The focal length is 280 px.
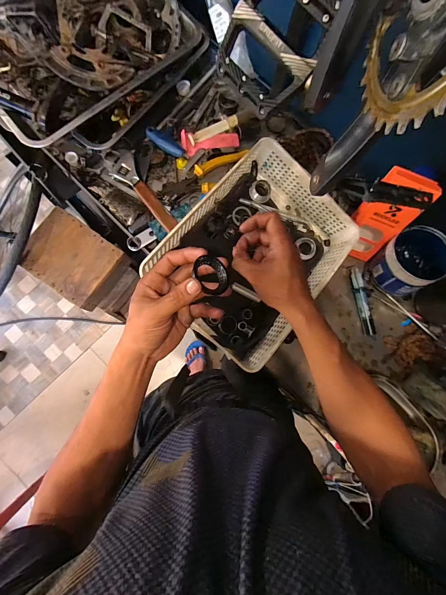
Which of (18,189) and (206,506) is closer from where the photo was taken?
(206,506)

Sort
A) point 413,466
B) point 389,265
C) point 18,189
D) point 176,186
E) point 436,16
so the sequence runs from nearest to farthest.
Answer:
point 436,16 < point 413,466 < point 389,265 < point 176,186 < point 18,189

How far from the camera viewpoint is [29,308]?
52.79 inches

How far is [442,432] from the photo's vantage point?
533mm

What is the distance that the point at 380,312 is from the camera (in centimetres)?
56.8

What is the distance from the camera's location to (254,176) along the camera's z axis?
53.9 cm

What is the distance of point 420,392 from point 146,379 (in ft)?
1.706

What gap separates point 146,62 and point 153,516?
2.257 feet

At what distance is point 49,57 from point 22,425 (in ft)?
4.558

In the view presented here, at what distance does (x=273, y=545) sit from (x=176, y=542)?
0.227 feet

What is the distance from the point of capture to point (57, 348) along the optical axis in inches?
51.45

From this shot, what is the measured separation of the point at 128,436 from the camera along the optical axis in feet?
1.182

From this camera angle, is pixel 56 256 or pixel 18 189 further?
pixel 18 189

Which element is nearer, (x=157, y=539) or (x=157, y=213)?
(x=157, y=539)

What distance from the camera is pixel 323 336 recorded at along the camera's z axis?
1.127 feet

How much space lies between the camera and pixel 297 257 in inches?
14.63

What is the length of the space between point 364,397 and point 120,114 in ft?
2.113

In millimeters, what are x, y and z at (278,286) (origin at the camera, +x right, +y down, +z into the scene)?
(70, -14, 349)

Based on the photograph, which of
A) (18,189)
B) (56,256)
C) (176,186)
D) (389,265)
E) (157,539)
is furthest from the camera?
(18,189)

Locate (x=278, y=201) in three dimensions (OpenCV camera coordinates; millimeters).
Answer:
(113, -194, 566)

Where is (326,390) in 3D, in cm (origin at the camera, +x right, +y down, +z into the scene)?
(13.5, 12.2, 36.6)

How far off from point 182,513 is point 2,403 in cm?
145.7

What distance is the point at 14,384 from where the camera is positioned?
1.287 meters
